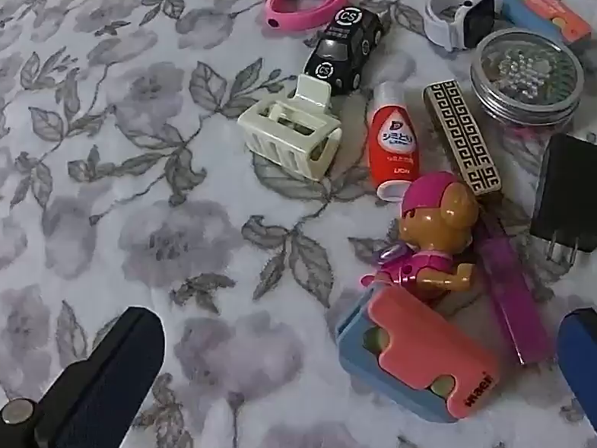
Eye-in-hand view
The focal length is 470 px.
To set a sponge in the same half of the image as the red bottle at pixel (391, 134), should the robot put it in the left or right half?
right
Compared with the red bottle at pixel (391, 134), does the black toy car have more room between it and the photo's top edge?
no
